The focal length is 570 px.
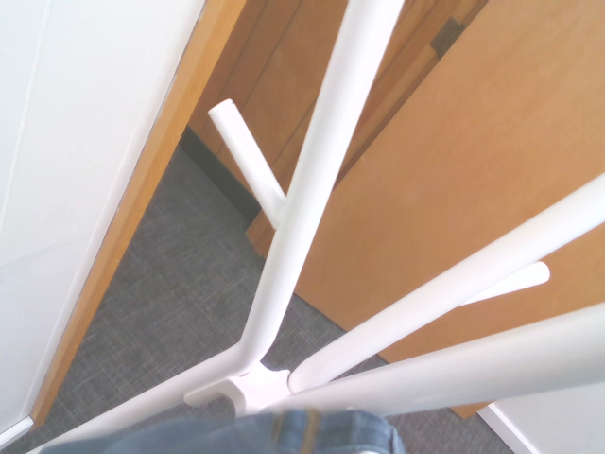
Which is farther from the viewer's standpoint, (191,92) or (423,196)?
(423,196)

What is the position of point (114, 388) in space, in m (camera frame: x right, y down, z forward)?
(-0.523, 0.462, 1.602)

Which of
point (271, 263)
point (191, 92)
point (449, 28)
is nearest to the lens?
point (271, 263)

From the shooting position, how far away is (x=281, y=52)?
6.651 ft

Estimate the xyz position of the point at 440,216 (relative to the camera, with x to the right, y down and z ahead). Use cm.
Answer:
(44.3, -1.8, 186.5)

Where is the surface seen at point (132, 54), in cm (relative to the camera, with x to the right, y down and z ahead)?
(-17.4, -17.1, 58.9)

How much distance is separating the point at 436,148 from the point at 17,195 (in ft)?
4.508

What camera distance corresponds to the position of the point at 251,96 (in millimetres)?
2165

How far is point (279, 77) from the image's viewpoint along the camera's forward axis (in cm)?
207.1

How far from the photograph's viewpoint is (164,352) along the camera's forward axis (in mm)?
1751

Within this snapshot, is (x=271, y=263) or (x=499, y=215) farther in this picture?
(x=499, y=215)

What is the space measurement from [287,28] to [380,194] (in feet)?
2.146

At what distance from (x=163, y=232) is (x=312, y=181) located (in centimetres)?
183.9

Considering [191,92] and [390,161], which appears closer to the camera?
[191,92]

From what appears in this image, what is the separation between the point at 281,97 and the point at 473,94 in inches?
28.62

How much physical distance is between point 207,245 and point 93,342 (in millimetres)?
583

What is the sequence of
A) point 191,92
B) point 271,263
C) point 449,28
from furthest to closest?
point 449,28 > point 191,92 > point 271,263

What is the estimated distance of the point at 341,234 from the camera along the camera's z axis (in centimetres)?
206.3

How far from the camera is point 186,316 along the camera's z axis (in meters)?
1.874

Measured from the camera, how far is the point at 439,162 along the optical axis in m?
1.785

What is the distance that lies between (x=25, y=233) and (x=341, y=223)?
4.721 ft

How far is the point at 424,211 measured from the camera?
1881 mm

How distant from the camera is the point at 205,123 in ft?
7.654
